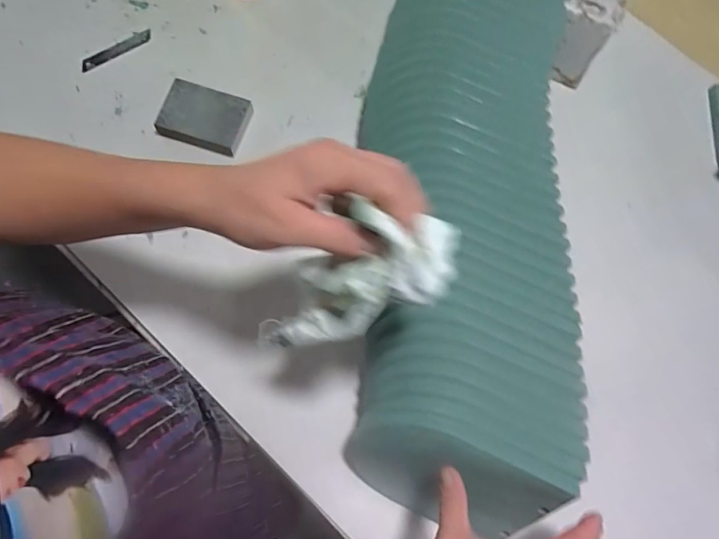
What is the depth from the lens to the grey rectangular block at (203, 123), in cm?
52.3
